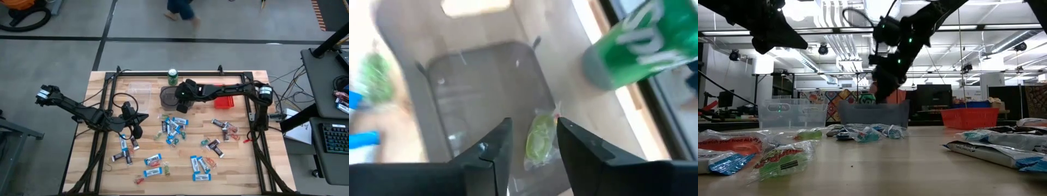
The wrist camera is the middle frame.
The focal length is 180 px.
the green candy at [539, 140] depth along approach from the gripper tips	2.0 inches
